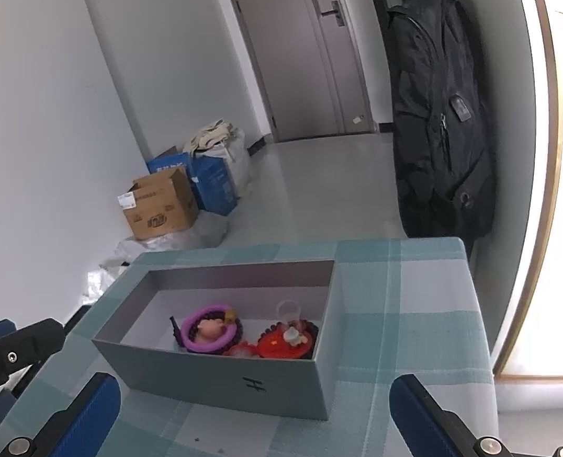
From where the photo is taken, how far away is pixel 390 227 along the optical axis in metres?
1.187

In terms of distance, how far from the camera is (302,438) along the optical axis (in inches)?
6.83

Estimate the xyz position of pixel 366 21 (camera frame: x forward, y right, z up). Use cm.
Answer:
(197.2, 63.8, 155.2)

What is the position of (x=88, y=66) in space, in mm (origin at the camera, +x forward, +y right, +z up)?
(1085, -794, 743)

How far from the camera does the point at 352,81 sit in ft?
7.433

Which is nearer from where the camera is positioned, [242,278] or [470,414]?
[470,414]

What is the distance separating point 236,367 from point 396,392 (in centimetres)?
10.5

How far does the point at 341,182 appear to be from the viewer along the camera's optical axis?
1.665 metres

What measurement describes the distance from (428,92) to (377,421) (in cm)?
40.5

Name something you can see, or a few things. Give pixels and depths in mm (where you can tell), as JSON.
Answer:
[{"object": "box", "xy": [228, 385], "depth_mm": 183}, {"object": "purple ring", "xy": [210, 332]}]

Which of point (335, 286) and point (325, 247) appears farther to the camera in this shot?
point (325, 247)

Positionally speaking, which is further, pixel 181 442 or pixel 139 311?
pixel 139 311

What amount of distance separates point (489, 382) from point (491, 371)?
0.036 feet

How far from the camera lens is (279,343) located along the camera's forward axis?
9.28 inches

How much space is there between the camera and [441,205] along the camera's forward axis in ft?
1.489

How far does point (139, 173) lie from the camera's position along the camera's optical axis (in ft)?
4.521

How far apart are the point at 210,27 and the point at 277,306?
2.379 meters

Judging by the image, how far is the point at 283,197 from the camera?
163.9 centimetres
